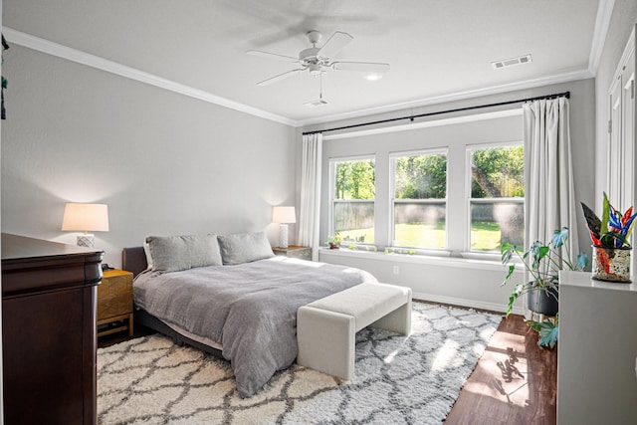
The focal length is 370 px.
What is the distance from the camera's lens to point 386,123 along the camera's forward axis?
5242 millimetres

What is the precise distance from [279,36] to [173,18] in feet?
2.68

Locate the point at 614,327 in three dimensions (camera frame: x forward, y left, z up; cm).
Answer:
(160, -128, -50)

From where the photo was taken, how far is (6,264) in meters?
0.86

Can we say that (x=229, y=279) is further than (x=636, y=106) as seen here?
Yes

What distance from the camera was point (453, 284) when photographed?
4699mm

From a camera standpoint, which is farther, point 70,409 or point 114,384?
point 114,384

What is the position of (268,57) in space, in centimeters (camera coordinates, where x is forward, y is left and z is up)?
(285, 39, 120)

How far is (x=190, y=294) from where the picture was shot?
3.16 meters

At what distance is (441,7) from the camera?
103 inches

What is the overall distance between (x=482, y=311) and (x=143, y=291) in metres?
3.75

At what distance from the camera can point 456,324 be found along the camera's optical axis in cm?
386

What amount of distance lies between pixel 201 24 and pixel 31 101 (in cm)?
169

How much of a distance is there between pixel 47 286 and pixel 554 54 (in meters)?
4.11

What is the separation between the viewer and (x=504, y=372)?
280 cm

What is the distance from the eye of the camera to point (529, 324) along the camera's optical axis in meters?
3.74

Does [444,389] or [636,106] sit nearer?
[636,106]

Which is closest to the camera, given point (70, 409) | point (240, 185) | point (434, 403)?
point (70, 409)

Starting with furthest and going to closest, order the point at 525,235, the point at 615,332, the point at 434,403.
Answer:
the point at 525,235, the point at 434,403, the point at 615,332

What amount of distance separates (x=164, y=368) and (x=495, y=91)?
14.6ft

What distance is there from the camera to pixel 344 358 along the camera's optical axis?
262 centimetres

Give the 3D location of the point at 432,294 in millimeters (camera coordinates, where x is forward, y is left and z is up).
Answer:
(4859, -1498, -1073)

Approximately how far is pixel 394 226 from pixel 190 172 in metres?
2.97
